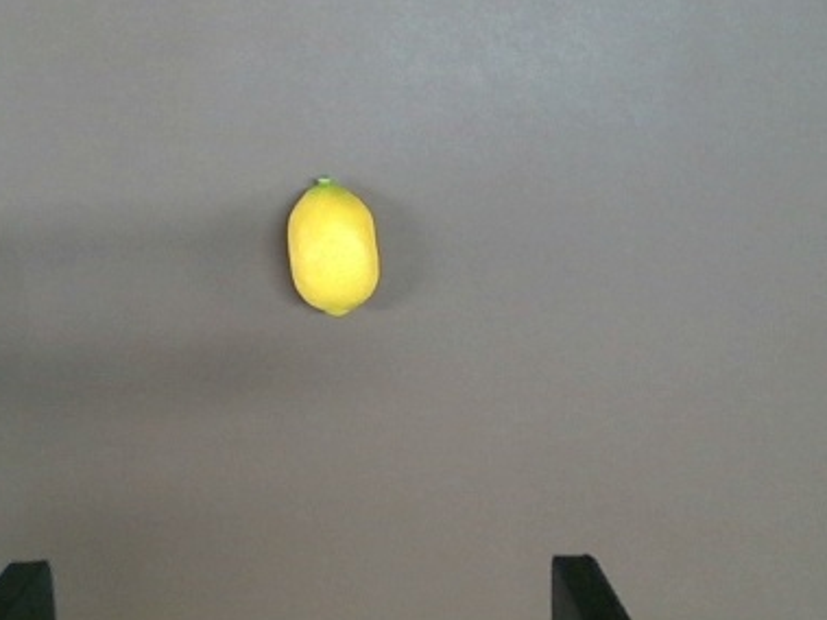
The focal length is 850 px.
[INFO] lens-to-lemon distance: 55.1 cm.
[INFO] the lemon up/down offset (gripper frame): 1.8 cm up.
